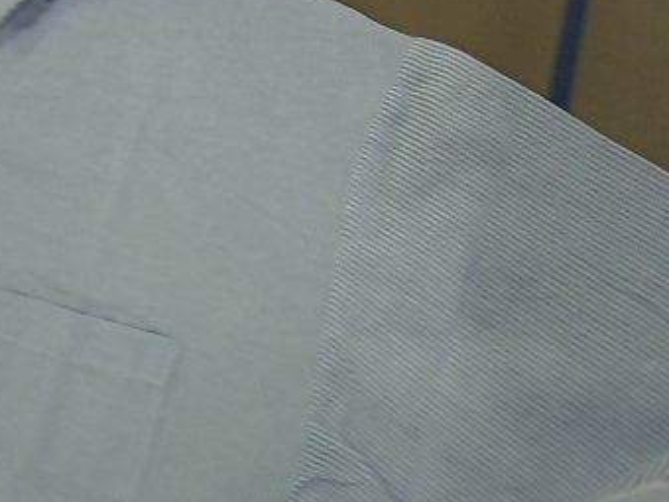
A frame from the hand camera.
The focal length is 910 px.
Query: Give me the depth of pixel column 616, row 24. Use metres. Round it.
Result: roughly 0.40 meters
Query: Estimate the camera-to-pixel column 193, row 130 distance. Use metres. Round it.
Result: roughly 0.45 meters
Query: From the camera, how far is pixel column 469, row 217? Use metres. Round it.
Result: roughly 0.40 meters
